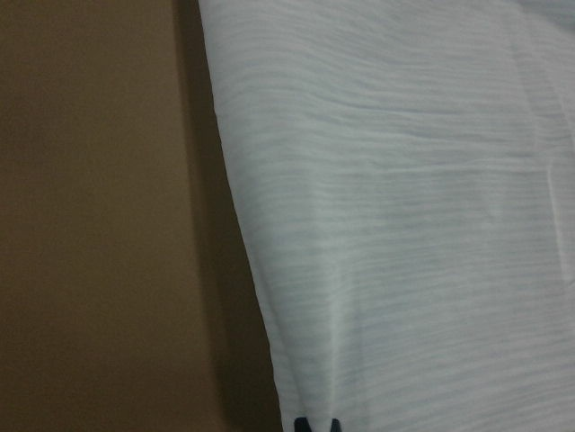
Depth to the spot at pixel (542, 138), please. (in centimeters) -> 23 centimetres
How far is the spot at pixel (495, 386) from where the picture was taken? (in centimeters) -> 19 centimetres
I need to know if the spot at pixel (408, 31) is closer than 9.7 centimetres to the camera. -> no
Depth to the spot at pixel (51, 278), please. (in centimeters) -> 15 centimetres
Which is farther from the spot the photo was taken from, the spot at pixel (57, 155) or the spot at pixel (325, 24)? -> the spot at pixel (325, 24)
